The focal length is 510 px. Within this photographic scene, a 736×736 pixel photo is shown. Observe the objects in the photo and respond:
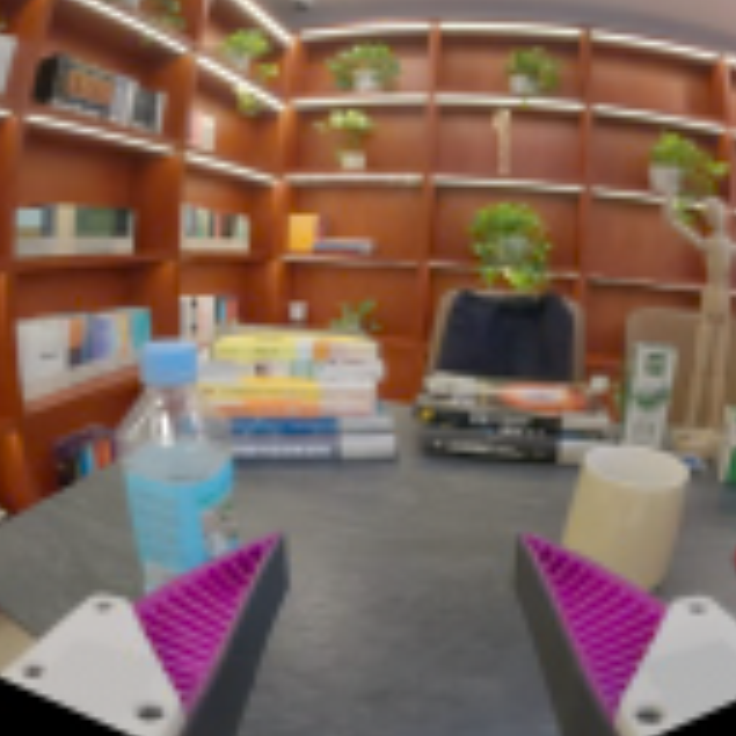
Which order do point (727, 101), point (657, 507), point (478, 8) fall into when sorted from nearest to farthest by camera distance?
point (657, 507) < point (727, 101) < point (478, 8)

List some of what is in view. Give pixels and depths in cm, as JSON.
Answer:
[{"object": "bottle", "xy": [176, 466], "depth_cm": 22.2}, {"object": "table", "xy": [385, 536], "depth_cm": 38.2}, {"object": "cup", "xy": [628, 512], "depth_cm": 27.8}]

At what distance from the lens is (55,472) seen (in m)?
1.66

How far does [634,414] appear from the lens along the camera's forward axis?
548 mm

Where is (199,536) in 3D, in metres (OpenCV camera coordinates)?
(-0.083, 0.083, 0.231)

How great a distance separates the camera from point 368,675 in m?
0.23

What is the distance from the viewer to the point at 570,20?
6.679 feet

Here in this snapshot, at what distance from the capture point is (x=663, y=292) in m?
2.24

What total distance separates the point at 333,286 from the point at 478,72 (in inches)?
56.44

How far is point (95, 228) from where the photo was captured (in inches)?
65.30

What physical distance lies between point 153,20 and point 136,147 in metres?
0.52

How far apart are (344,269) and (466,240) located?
68.9 cm

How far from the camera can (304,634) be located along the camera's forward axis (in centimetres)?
26.2

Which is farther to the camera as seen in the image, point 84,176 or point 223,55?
point 223,55

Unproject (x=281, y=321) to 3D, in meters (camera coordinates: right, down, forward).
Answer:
(-0.495, -0.259, 2.839)

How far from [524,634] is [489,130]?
256.0 centimetres

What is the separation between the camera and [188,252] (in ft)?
6.84

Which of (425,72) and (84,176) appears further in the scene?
(425,72)
